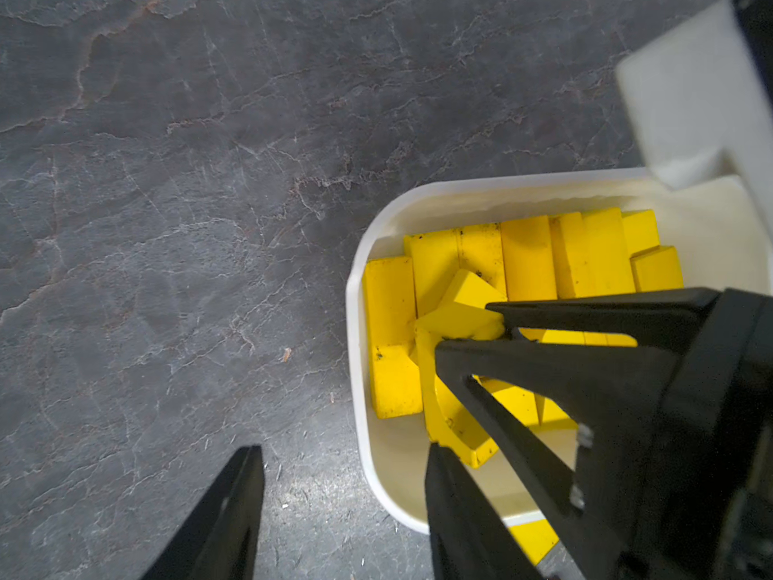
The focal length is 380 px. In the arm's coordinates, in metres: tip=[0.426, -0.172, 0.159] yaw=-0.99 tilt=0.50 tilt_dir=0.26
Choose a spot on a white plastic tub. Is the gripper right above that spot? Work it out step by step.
White plastic tub: pixel (709, 223)
Where the gripper would land: (301, 344)
Offset right in the picture ≈ 0.243 m
Offset up in the picture ≈ 0.070 m
Picture right, in the arm's axes = (cos(yaw), sin(yaw)) = (cos(-0.99), sin(-0.99)) = (0.549, -0.836)
Picture up, in the arm's axes = (-sin(yaw), cos(yaw)) = (0.836, 0.549)
Move = offset right * picture right + offset up * picture up = 0.243 * (0.549, -0.836) + 0.070 * (0.836, 0.549) = (0.192, -0.165) m
Goal = tip + move = (0.426, -0.172) + (0.192, -0.165) = (0.618, -0.337) m
Distance to move = sqrt(0.192^2 + (-0.165)^2) = 0.253 m
Lined up (within 0.02 m)? 0.253 >= 0.02, so no
